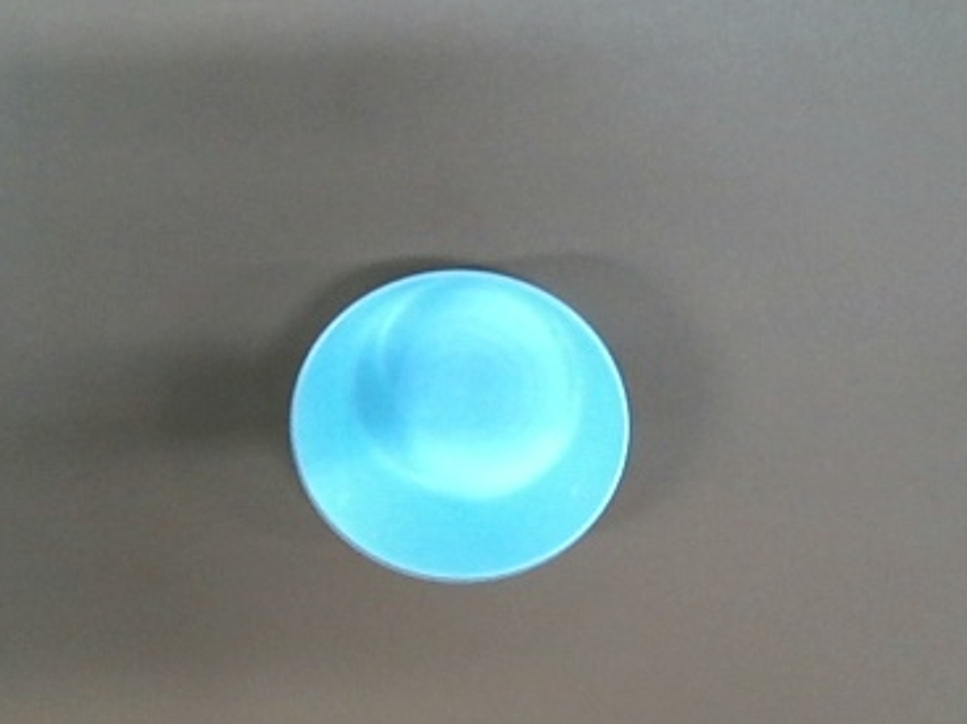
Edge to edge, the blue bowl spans 12.1 cm.
